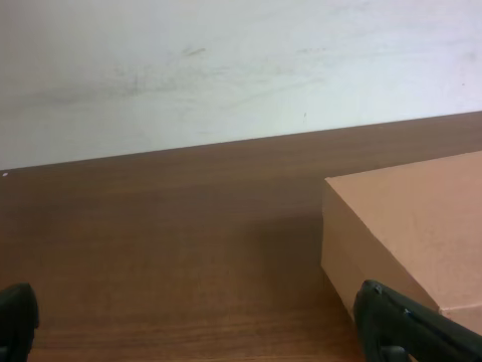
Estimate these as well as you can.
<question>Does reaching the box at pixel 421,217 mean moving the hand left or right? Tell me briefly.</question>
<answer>right</answer>
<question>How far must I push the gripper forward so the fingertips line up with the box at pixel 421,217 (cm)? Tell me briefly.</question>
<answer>The box at pixel 421,217: 10.8 centimetres.</answer>
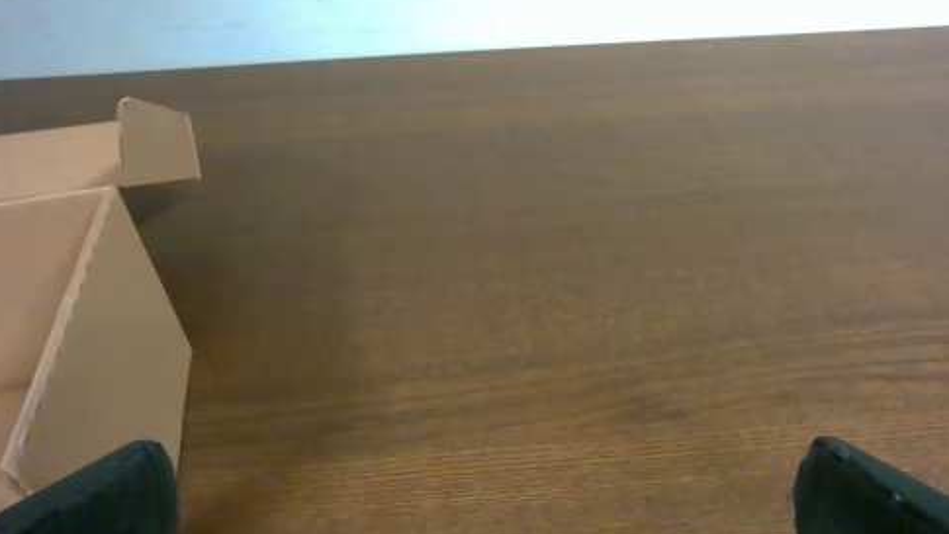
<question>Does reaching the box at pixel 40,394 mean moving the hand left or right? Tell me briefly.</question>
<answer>left</answer>
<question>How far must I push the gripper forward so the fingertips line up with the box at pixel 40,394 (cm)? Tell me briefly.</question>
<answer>The box at pixel 40,394: 6.7 centimetres.</answer>
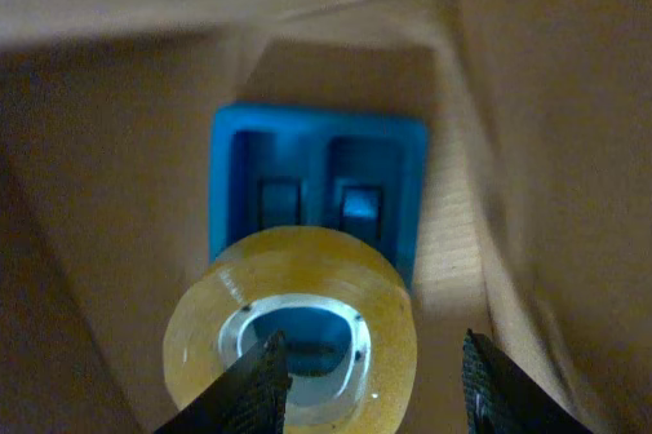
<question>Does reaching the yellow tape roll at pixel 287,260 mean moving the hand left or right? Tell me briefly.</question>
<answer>left</answer>
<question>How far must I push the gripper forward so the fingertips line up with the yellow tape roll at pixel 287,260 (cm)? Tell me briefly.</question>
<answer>The yellow tape roll at pixel 287,260: 1.1 centimetres.</answer>
